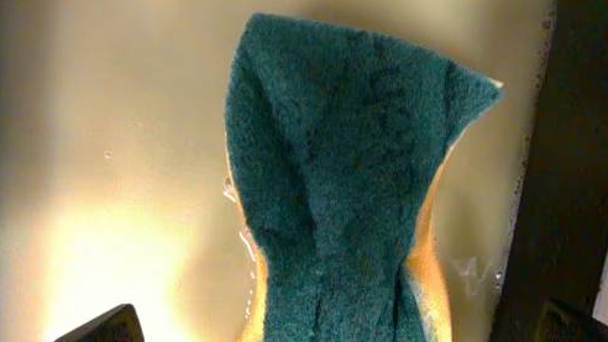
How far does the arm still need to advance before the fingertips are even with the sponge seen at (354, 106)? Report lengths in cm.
2.9 cm ahead.
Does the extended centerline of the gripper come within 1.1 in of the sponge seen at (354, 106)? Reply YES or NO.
NO
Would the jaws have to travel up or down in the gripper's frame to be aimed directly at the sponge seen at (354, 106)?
Move up.
